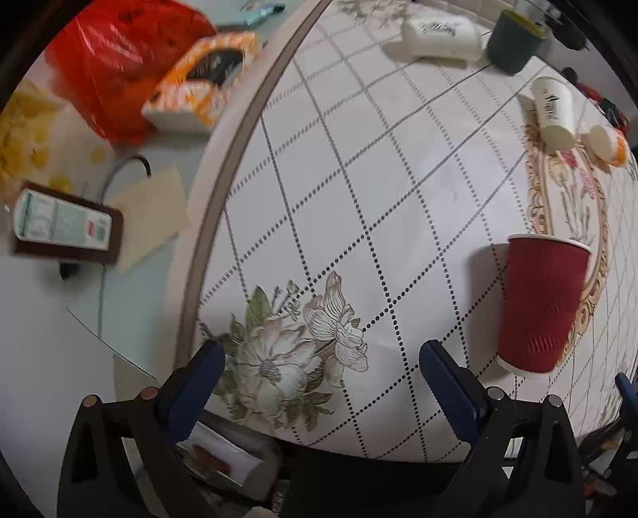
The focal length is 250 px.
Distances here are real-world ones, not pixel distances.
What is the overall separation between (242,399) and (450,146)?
0.354 metres

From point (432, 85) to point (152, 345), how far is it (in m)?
0.477

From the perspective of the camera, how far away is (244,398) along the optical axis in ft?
0.731

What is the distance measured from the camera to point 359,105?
23.0cm

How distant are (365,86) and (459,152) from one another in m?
0.134

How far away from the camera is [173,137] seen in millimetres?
252

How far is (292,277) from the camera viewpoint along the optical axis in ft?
0.741

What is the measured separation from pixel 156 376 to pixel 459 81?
55.4 cm

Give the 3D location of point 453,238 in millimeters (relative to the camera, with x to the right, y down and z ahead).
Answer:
(128, -31, 214)

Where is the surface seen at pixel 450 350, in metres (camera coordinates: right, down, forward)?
(0.126, 0.079, 0.208)

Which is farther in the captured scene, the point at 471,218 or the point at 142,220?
the point at 142,220

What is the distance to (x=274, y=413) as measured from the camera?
0.718 ft

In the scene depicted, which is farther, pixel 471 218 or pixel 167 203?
pixel 167 203

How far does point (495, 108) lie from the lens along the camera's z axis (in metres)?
0.213

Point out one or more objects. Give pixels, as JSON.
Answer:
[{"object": "red ribbed cup", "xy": [542, 305]}, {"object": "white cup", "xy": [554, 114]}]

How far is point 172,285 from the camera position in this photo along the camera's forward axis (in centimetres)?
23.7

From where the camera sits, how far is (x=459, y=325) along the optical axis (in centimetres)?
20.8
